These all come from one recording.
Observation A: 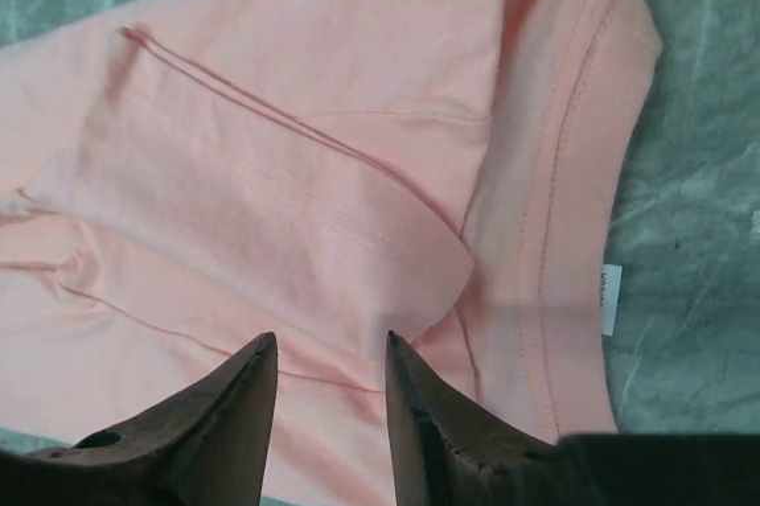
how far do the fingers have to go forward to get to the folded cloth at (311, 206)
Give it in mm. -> 65 millimetres in the pointing direction.
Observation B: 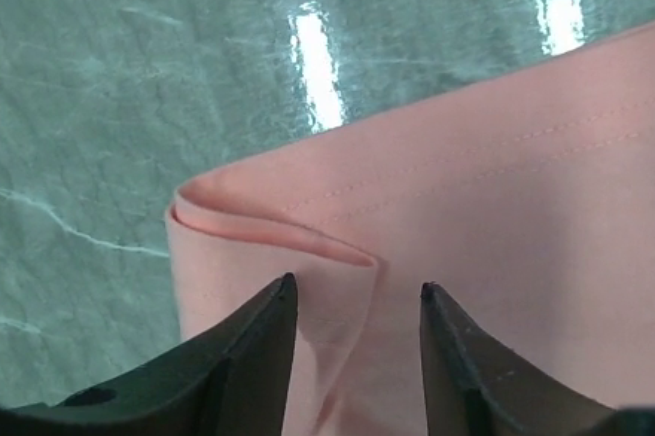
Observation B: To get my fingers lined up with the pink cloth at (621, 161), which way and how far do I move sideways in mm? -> Estimate: 65 millimetres to the right.
